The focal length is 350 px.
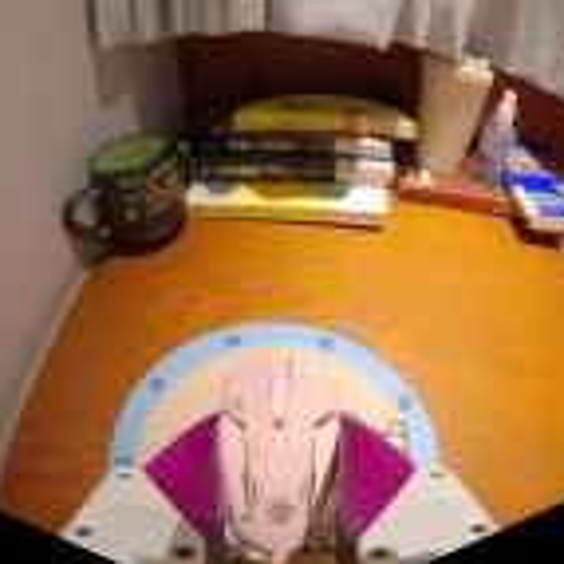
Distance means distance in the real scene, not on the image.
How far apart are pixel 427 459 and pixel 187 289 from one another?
0.24 meters

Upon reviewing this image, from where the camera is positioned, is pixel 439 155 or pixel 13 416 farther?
pixel 439 155

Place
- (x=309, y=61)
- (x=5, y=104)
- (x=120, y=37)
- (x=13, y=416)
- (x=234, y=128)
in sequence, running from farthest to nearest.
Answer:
(x=309, y=61) → (x=234, y=128) → (x=120, y=37) → (x=13, y=416) → (x=5, y=104)

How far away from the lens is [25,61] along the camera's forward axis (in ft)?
0.53

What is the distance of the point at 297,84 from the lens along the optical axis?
1.434 feet

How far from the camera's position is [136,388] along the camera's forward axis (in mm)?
231

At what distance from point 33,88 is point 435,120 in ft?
1.35

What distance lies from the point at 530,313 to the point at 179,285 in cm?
33.8

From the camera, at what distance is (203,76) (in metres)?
0.44

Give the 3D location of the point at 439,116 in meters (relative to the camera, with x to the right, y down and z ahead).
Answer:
(0.185, -0.193, 0.338)

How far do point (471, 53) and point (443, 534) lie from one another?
1.486ft

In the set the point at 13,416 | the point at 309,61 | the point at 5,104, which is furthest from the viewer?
the point at 309,61

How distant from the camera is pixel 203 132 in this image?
36.4 centimetres

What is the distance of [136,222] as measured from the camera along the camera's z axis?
290 millimetres

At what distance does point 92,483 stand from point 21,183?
0.750 feet

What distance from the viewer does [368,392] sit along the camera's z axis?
228mm

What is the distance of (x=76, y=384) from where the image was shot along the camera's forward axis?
0.754ft

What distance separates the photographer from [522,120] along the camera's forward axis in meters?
0.40

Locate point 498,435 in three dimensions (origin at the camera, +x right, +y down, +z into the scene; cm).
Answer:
(16.2, 11.4, 19.9)

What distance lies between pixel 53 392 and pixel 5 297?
0.279 ft

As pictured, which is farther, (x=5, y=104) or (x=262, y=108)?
(x=262, y=108)

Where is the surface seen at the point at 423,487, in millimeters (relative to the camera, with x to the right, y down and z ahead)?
(44, 62, 85)
